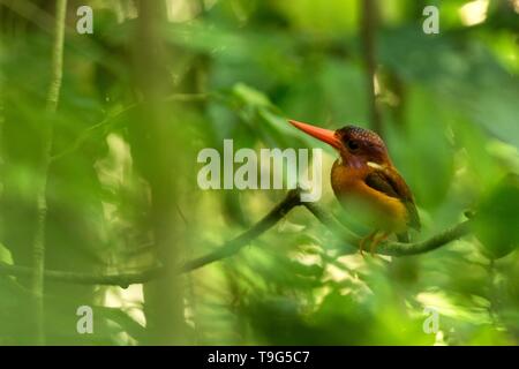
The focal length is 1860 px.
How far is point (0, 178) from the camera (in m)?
1.229
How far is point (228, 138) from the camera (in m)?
1.261
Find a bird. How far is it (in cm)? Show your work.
Position in the image: (368, 182)
Opposite edges: (294, 120), (406, 241)
Apparent span = √((406 − 294)² + (241 − 120)²) = 165 px
True span ≈ 10.3 cm
Depth = focal length × true span / apparent span = 1860 × 10.3 / 165 = 116.1 cm
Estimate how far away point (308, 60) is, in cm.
135.6
